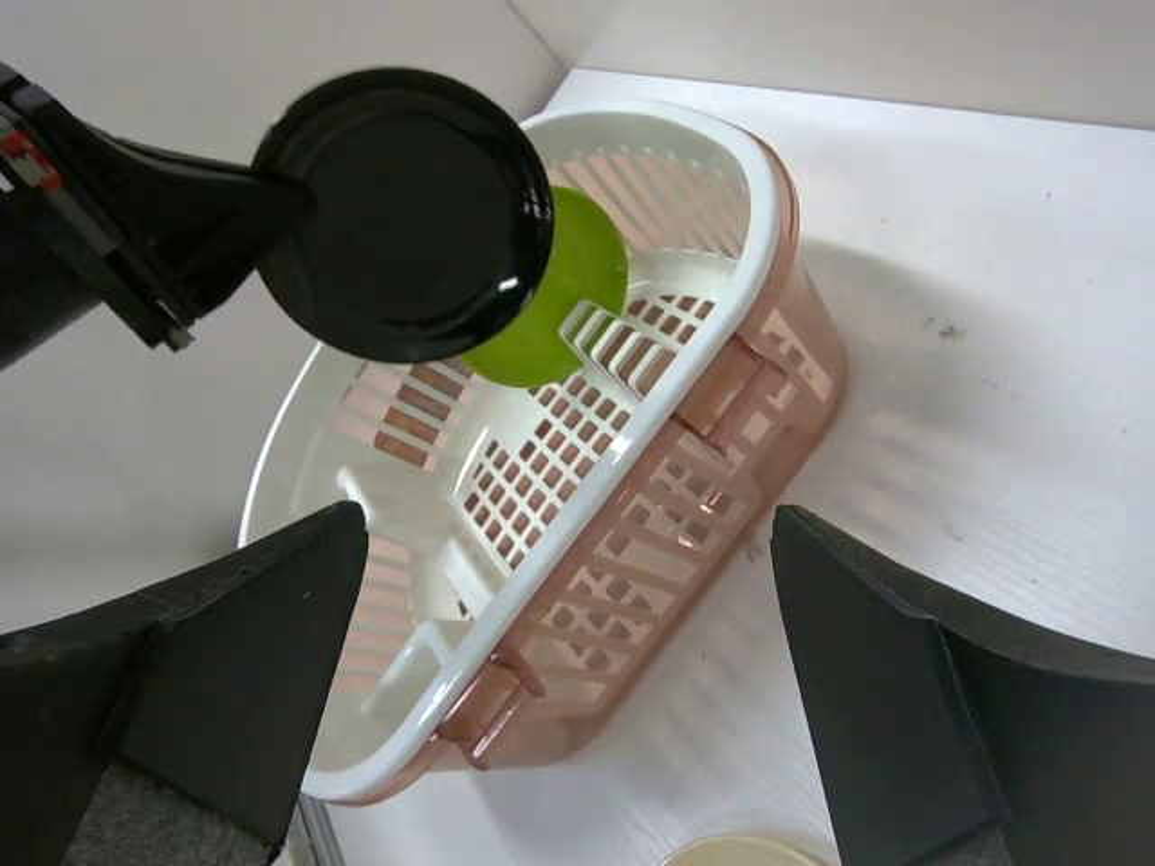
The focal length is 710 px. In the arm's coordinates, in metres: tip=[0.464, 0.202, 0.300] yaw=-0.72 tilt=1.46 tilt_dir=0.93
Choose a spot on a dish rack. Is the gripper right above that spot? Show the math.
Dish rack: pixel (554, 522)
Going straight down, the gripper lands at: (926, 720)
Offset right in the picture ~ -0.097 m
Offset up in the picture ~ 0.068 m
Picture right, in the arm's axes = (cos(yaw), sin(yaw)) = (cos(-0.72), sin(-0.72)) = (0.752, -0.659)
Picture up, in the arm's axes = (-sin(yaw), cos(yaw)) = (0.659, 0.752)
Move = offset right * picture right + offset up * picture up = -0.097 * (0.752, -0.659) + 0.068 * (0.659, 0.752) = (-0.028, 0.115) m
Goal = tip + move = (0.464, 0.202) + (-0.028, 0.115) = (0.436, 0.317) m
Distance to move = sqrt((-0.028)**2 + 0.115**2) = 0.118 m
Lined up (within 0.02 m)? 0.118 >= 0.02, so no
